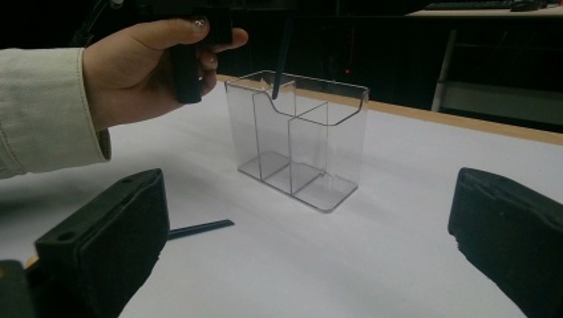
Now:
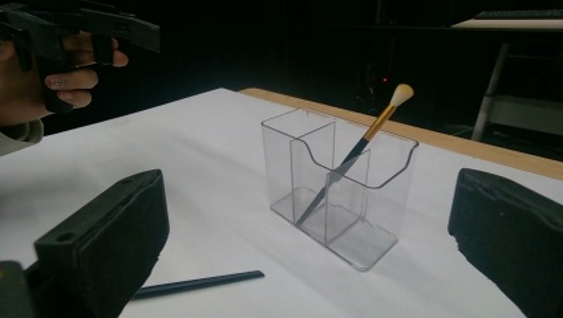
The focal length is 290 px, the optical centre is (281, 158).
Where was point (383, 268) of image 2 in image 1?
[344, 209]
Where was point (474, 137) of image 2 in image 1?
hidden
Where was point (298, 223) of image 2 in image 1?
[264, 179]
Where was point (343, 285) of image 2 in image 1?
[308, 225]
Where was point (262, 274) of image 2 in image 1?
[232, 223]
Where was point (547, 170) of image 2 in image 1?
[486, 129]
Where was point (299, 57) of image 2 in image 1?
[263, 48]
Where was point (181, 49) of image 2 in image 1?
hidden
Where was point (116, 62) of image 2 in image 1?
moved
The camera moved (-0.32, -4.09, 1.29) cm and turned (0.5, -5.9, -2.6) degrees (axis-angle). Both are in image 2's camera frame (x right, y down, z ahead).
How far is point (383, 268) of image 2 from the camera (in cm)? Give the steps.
Same point in image 1: (344, 209)
Lens distortion: small
Corrected for the turn = (344, 209) rotated by (-0.5, 5.9, 2.6) degrees = (374, 217)
Disparity in y = 217 - 268 = -51 px
Pixels from centre = 217 - 158 = 59 px
Depth = (focal length * move down - pixels from centre * move ahead) / disparity = (290 * (-4.09) - 59 * 1.29) / (-51) = (-1186.1 - 76.11) / (-51) = -1262.21 / (-51) = 24.7 cm
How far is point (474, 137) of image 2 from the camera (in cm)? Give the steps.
Same point in image 1: hidden, so can't triangulate
Depth: about 151.1 cm
